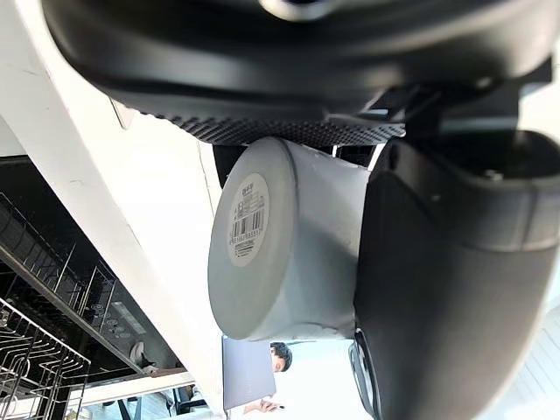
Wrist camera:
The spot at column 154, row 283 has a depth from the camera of 304 millimetres.
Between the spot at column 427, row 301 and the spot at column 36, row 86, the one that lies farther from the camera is the spot at column 36, row 86.
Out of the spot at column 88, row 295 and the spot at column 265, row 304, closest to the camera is the spot at column 265, row 304.
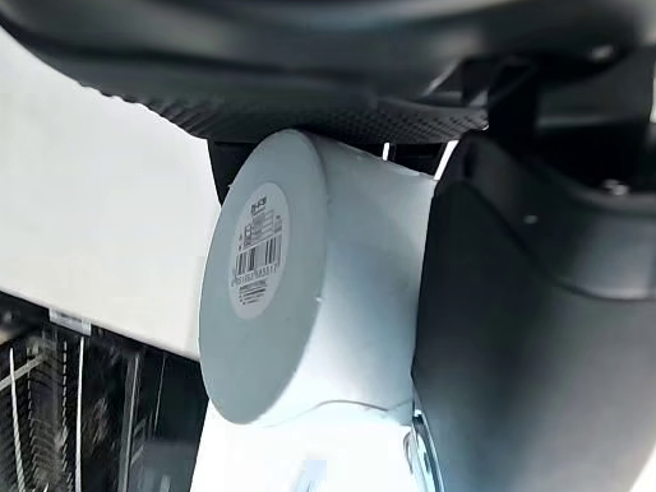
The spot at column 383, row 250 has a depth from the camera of 70 millimetres.
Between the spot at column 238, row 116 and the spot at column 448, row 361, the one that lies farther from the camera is the spot at column 238, row 116.
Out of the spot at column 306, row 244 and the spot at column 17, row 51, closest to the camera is the spot at column 306, row 244.
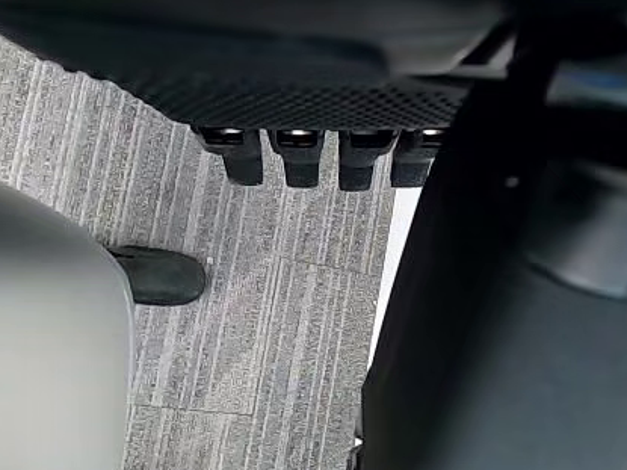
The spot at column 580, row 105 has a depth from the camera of 48 millimetres.
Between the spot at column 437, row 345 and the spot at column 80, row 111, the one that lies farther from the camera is the spot at column 80, row 111.
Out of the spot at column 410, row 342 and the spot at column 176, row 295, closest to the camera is the spot at column 410, row 342.
